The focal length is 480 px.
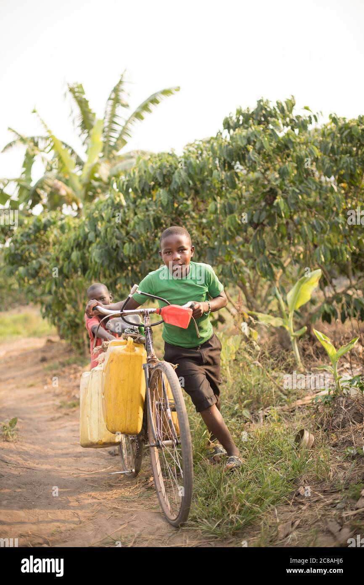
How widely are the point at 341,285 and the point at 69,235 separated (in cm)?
550

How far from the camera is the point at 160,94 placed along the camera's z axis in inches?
443

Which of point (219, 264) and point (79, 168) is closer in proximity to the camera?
point (219, 264)

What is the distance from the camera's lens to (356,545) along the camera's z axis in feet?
7.29

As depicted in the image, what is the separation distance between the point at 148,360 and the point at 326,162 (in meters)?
3.46

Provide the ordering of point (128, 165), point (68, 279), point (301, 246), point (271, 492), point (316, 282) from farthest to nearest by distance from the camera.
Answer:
point (128, 165), point (68, 279), point (301, 246), point (316, 282), point (271, 492)

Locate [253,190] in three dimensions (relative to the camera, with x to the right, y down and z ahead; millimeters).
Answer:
(827, -1171, 5512)

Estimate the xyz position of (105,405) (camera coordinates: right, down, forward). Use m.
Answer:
(-0.47, 0.70, 2.97)

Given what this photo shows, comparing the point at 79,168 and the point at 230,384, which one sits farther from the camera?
the point at 79,168

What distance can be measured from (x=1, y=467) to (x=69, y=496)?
0.76 meters

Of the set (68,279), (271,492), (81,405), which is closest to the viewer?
(271,492)

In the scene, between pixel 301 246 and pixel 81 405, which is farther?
pixel 301 246

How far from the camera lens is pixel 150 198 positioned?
18.6 ft

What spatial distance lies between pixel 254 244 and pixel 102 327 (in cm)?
215

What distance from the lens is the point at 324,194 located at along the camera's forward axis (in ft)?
17.6

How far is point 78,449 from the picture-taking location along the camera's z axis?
4.43 metres

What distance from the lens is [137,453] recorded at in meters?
3.41

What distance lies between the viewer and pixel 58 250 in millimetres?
7332

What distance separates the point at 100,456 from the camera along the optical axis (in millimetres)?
4309

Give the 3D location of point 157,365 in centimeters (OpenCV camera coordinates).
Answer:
(-15, 44, 286)

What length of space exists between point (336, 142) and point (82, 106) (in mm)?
7933

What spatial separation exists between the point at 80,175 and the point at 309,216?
6.88 m
